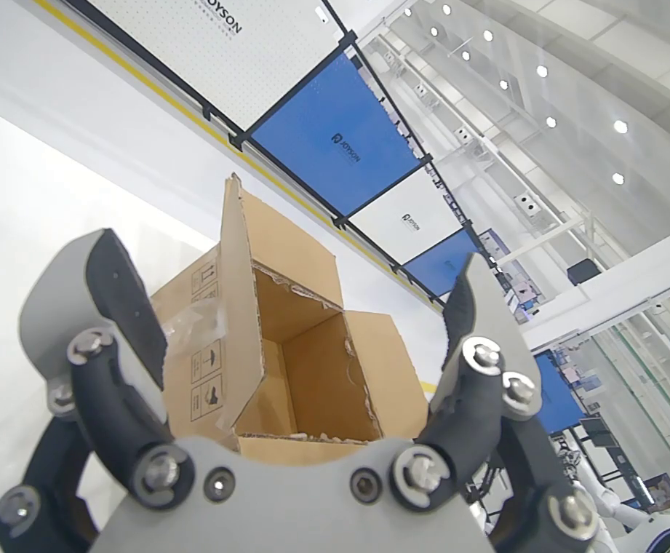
What's the z-distance of pixel [362, 323] from the camera? No need to be exact. Reply in plain English.
Pixel [362, 323] appears at a camera distance of 0.7 meters.
Compute the depth difference, pixel [655, 336] minus pixel [311, 367]. No need to be exact. Reply in plain English.
How much farther pixel [655, 336] is than pixel [311, 367] from the camera: 6.0 meters.
Distance from camera: which is greater, pixel [307, 86] or pixel [368, 291]? Reply in plain English.
Of pixel [307, 86] and pixel [368, 291], the more distant from the viewpoint is pixel [368, 291].
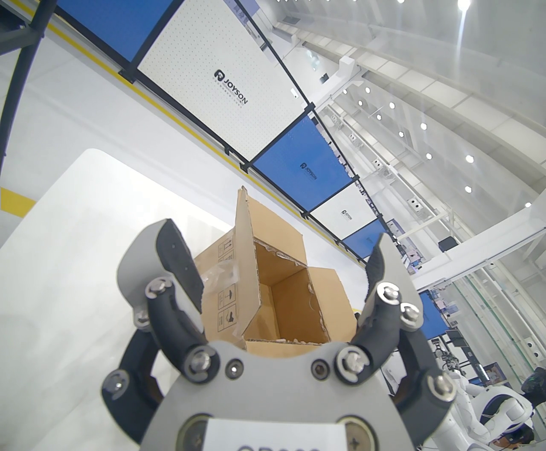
What's the z-distance of pixel [181, 205] from the camera? No need to be exact. Reply in plain English.
Pixel [181, 205] appears at a camera distance of 0.6 meters.
Compute the depth difference, pixel [443, 227] minus pixel [330, 287]. No need to be exact. Reply in plain English.
How much farther pixel [443, 227] is than pixel [330, 287] from the camera: 5.0 meters.
Distance from camera: which is greater, pixel [237, 22] or pixel [429, 234]? Reply in plain English.
Of pixel [237, 22] and pixel [429, 234], the more distant from the viewpoint is pixel [429, 234].
